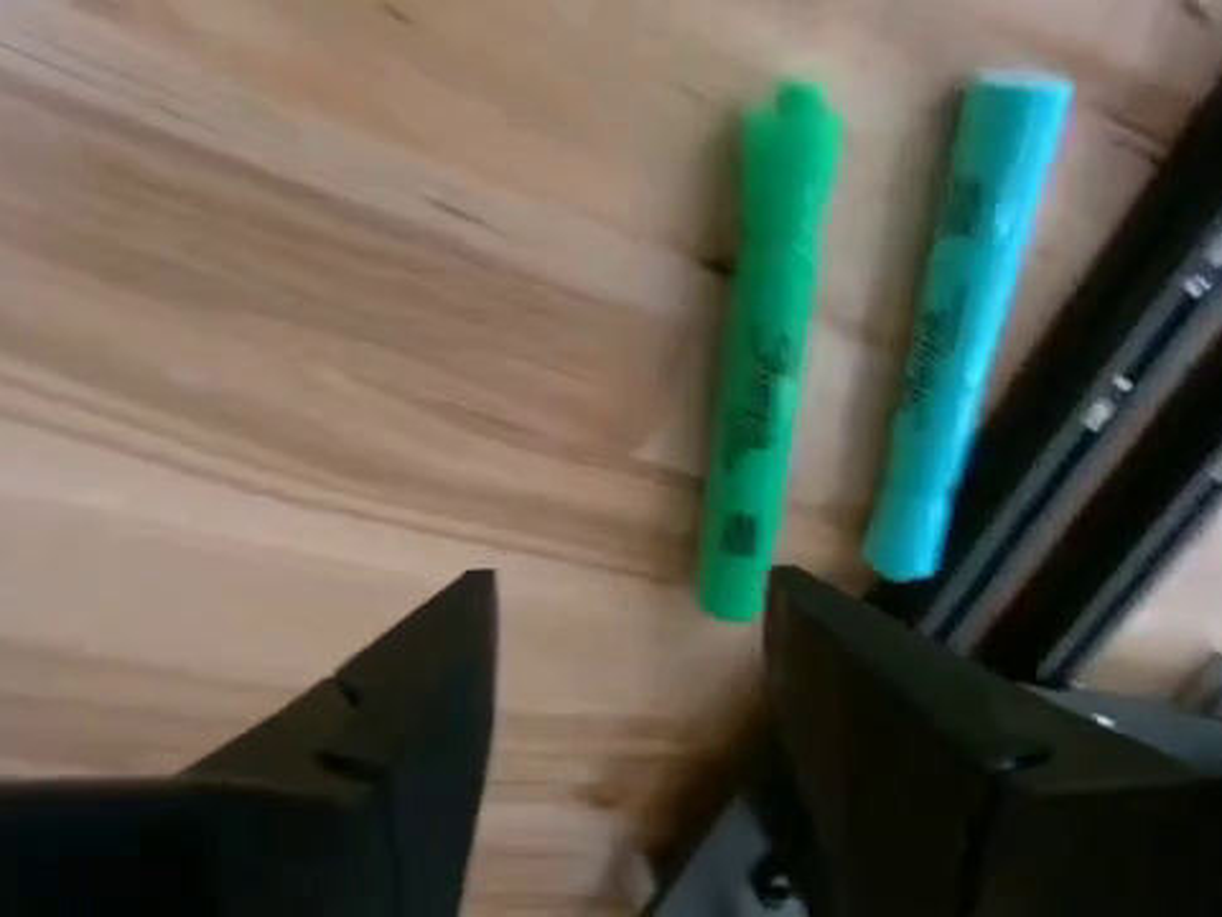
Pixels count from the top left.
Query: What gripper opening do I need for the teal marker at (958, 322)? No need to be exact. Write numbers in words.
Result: eighteen millimetres
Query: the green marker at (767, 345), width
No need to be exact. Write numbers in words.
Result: seventeen millimetres
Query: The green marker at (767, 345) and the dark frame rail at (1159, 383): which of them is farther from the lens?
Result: the dark frame rail
